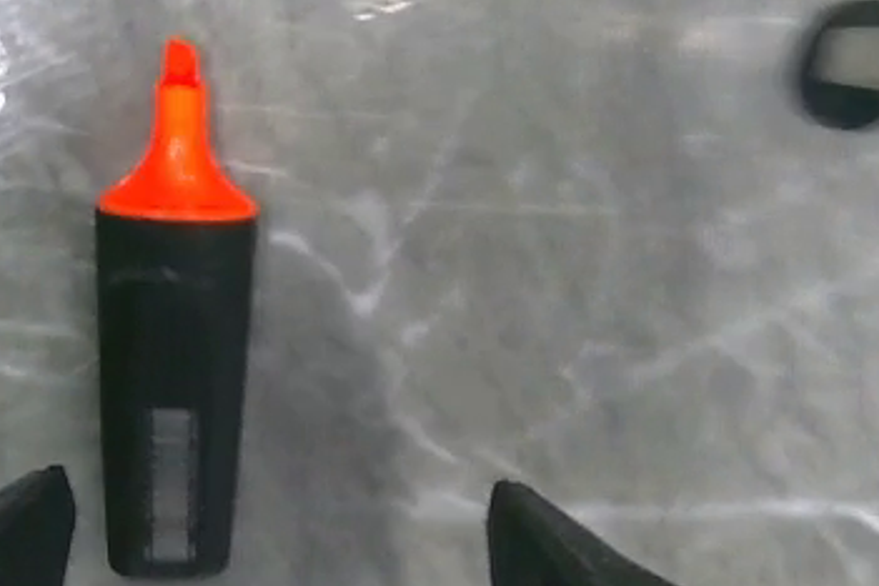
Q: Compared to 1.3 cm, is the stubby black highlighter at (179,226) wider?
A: yes
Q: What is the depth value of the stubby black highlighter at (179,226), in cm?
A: 16
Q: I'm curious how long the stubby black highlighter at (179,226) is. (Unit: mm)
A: 98
